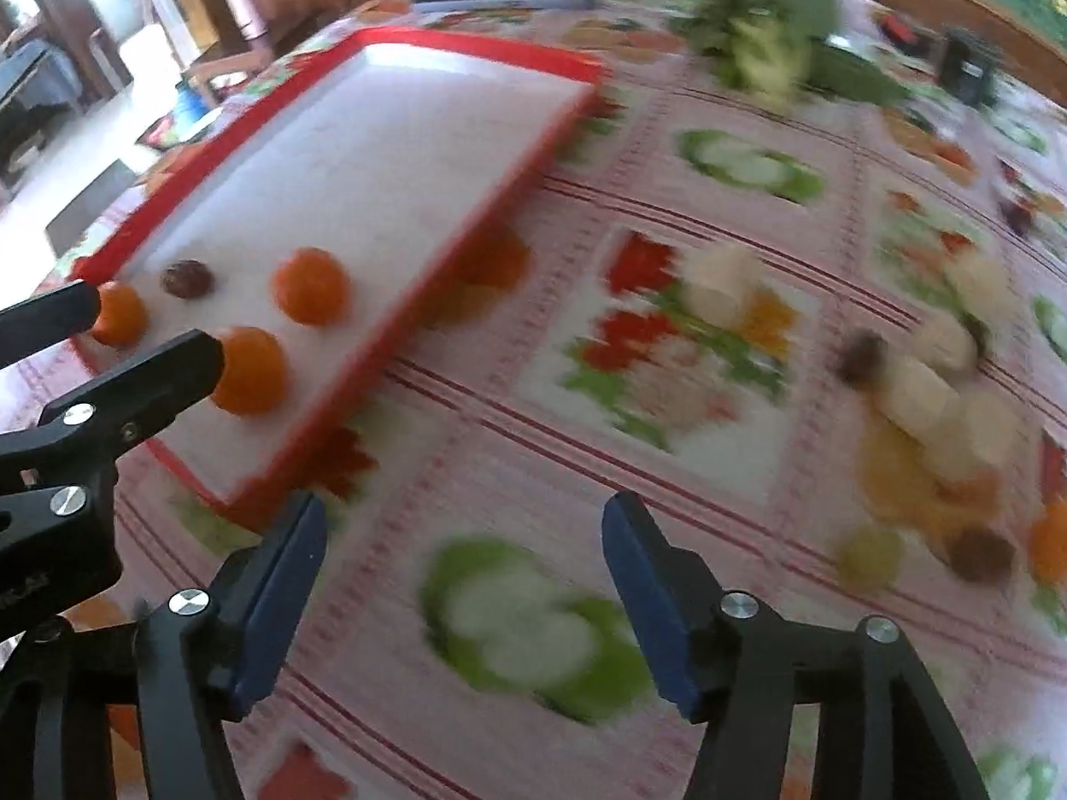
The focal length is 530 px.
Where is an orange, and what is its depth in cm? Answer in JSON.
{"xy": [255, 382], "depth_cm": 18.9}
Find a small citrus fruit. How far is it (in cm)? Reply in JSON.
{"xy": [122, 320], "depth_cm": 23.0}
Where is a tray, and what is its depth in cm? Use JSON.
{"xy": [402, 138], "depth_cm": 28.6}
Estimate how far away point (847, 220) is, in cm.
20.3
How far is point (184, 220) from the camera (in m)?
0.289
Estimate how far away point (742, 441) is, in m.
0.167
